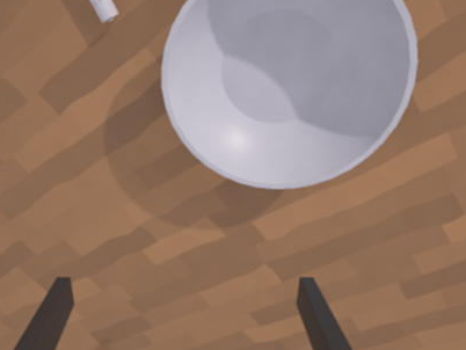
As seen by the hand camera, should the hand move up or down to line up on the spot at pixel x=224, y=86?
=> up
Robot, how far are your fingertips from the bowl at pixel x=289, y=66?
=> around 13.1 centimeters
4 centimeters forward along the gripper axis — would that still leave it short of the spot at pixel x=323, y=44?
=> yep
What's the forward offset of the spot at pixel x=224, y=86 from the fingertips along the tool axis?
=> around 8.7 centimeters
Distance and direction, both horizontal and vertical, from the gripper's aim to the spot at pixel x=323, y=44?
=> right 7.3 centimeters; up 9.8 centimeters
